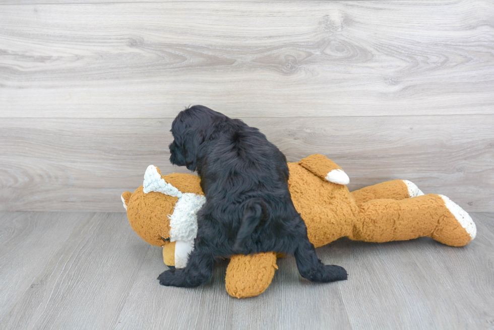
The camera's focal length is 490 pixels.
Tell me how long the brown teddy bear is, end to end. Report lengths in centimetres. Digits only.
60.7
Grasp planning: width of the brown teddy bear? Report lengths in centimetres. Digits only.
22.3
What's the depth to the black puppy? Report lengths in centimetres. Digits only.
77.3
